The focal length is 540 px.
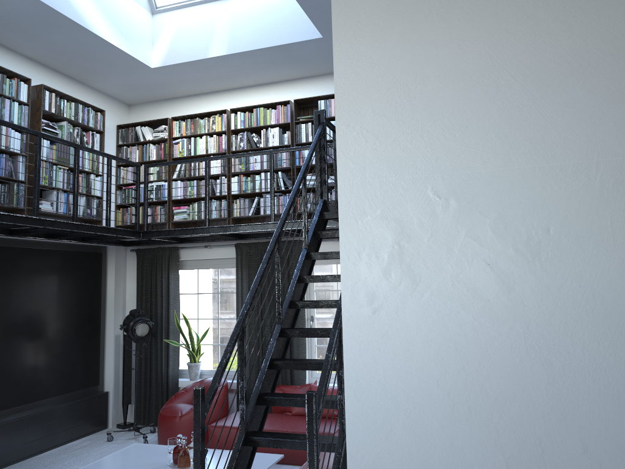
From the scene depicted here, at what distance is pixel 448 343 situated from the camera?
178 cm

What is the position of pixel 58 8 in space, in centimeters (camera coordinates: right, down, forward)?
(-248, -200, 528)

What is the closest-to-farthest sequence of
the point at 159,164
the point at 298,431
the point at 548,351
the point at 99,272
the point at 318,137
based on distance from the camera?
the point at 548,351
the point at 318,137
the point at 298,431
the point at 159,164
the point at 99,272

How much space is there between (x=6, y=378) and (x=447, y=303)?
5.76 metres

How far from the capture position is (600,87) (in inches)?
67.5

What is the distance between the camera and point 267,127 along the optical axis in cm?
700

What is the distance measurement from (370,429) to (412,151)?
958mm

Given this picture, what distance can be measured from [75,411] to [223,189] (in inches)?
130

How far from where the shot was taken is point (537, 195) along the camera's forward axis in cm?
174

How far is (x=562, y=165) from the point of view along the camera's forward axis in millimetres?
1724

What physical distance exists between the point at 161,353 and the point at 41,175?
2785 mm

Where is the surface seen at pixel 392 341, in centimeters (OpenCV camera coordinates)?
(27, 44, 183)

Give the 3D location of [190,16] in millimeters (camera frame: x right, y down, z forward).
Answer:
(-1484, -2387, 6590)

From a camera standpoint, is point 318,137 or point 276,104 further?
point 276,104

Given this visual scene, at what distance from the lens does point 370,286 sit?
1.88 metres

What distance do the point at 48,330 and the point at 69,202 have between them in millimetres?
1547

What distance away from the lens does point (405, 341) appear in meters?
1.82

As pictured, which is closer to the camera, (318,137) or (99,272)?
(318,137)

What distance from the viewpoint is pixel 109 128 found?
757 centimetres

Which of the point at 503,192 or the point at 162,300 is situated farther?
the point at 162,300

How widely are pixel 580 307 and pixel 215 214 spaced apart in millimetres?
5785

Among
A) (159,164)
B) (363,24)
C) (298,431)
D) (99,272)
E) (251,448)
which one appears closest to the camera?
(363,24)

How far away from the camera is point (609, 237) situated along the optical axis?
1.66m
